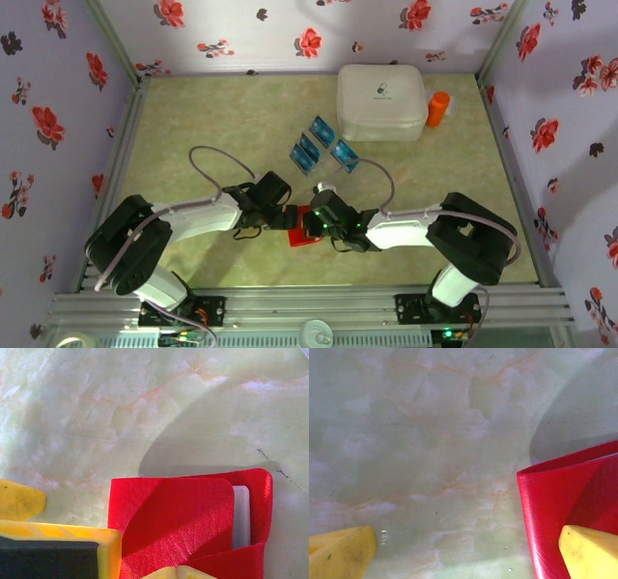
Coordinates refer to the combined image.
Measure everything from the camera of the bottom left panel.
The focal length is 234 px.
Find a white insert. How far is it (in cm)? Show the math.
Location: (241, 514)
Edges: (241, 486), (241, 547)
Size in the image = 547 − 486 = 61 px
Actual size ≈ 2.3 cm
Depth = focal length × actual size ÷ size in the image = 234 × 2.3 ÷ 61 = 8.8 cm
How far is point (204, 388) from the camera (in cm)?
11.4
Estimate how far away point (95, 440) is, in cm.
14.8
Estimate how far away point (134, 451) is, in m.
0.131
